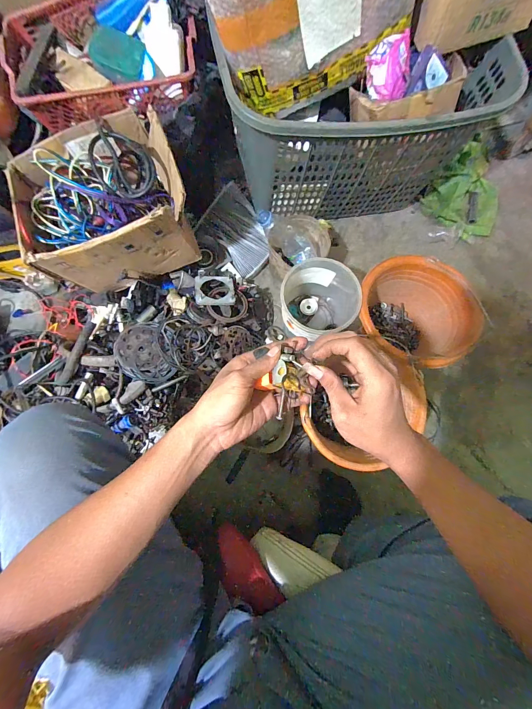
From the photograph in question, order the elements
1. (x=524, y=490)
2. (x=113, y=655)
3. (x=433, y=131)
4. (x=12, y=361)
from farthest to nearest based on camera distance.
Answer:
1. (x=524, y=490)
2. (x=12, y=361)
3. (x=433, y=131)
4. (x=113, y=655)

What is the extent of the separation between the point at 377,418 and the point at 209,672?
37.0 cm

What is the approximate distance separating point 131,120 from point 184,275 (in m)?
0.30

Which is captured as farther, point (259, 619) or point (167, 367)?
point (167, 367)

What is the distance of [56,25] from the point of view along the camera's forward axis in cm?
59.5

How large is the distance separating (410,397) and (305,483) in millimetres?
304

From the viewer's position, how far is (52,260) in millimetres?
529

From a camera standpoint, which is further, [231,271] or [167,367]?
[231,271]

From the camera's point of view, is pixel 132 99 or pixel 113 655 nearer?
pixel 113 655

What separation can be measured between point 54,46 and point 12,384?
69.4cm

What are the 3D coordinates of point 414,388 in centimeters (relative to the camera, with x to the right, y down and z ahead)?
(30.0, 6.9, 59.5)

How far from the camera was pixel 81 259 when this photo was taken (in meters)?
0.55

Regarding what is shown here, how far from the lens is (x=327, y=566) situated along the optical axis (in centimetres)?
47.2

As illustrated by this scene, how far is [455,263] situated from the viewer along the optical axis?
81.0cm

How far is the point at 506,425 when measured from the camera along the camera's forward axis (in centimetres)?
75.4

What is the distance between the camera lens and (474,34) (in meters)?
0.53

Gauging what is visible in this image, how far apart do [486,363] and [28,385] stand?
3.508 ft

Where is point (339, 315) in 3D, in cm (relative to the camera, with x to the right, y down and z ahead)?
(19.1, -10.1, 76.6)

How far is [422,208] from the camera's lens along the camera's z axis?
84.2cm

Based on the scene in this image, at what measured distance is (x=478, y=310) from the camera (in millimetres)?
634

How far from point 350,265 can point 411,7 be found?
1.537 feet

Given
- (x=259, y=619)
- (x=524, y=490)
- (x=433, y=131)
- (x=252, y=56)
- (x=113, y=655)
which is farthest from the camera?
(x=524, y=490)

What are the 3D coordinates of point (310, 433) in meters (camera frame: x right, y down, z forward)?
(0.086, 0.153, 0.569)
